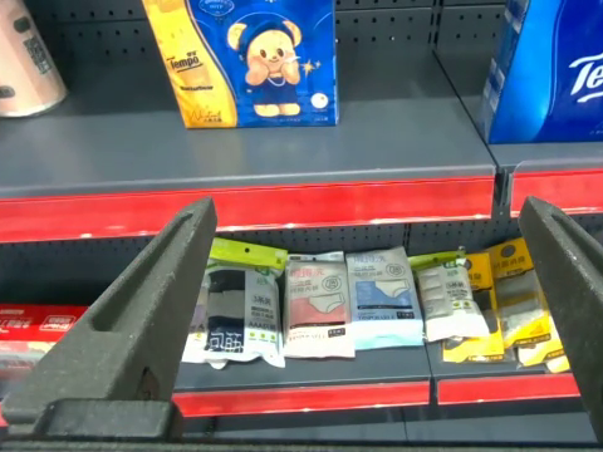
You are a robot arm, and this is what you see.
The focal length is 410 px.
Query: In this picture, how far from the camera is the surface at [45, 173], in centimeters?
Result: 40.2
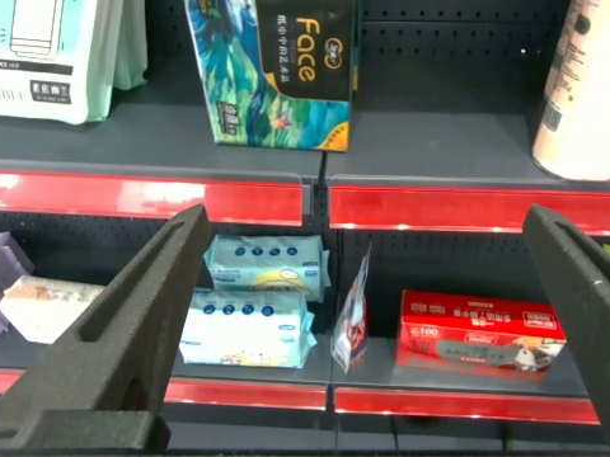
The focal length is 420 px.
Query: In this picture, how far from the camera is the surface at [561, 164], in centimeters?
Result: 37.0
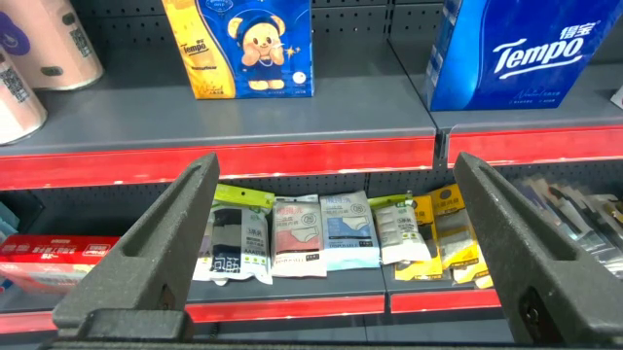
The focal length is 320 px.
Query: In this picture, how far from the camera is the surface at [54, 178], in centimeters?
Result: 36.6
